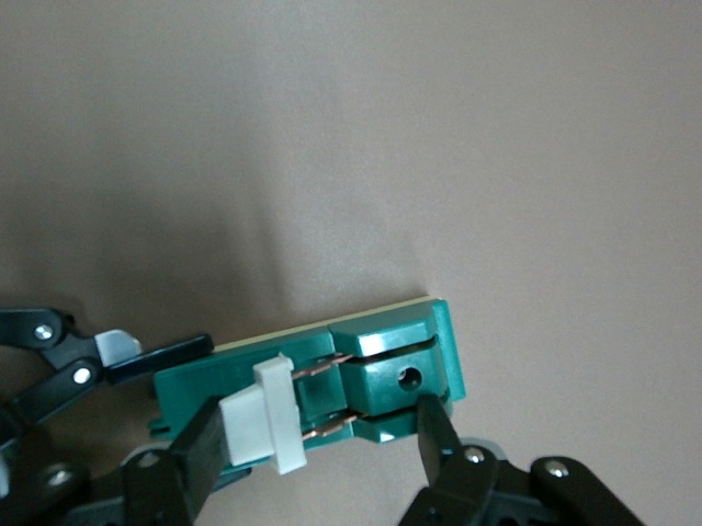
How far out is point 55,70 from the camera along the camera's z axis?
174 mm

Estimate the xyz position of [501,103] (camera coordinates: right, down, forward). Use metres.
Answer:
(0.074, -0.081, 0.211)

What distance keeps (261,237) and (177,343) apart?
5.7 cm

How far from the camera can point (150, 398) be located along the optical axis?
0.591 feet

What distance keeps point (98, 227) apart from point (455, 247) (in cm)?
16.0

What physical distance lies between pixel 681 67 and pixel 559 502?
251 mm

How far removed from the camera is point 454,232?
0.678 feet

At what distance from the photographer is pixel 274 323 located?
0.190 metres

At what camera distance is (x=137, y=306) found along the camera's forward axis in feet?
0.590

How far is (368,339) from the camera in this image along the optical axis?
0.501 ft

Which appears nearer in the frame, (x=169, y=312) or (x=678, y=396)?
(x=169, y=312)

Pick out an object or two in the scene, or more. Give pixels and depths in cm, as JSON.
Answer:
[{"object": "block", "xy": [402, 379], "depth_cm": 16.1}, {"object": "white slider", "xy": [262, 425], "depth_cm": 14.5}]

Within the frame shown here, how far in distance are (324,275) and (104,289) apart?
9.3 cm

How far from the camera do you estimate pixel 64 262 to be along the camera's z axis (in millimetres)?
175

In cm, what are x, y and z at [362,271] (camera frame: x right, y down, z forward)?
(0.4, 0.3, 19.8)

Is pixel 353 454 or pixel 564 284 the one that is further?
pixel 564 284

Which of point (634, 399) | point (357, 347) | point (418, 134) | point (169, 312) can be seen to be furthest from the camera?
point (634, 399)

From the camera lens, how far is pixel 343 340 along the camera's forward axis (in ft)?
0.519
